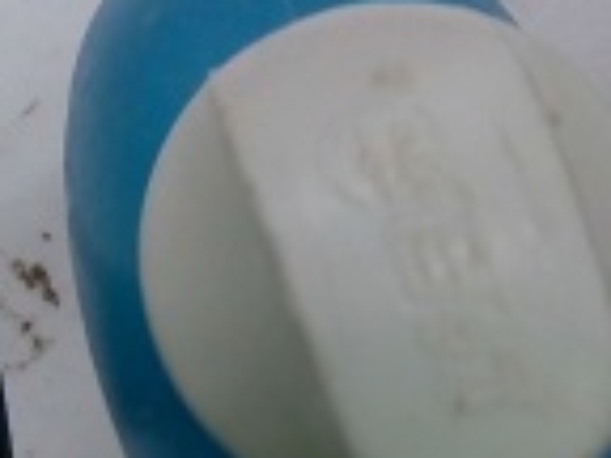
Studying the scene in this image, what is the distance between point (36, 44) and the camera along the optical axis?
26.4 cm

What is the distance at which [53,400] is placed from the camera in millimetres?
242

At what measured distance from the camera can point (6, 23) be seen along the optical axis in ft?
0.870

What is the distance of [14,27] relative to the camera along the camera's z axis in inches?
10.42
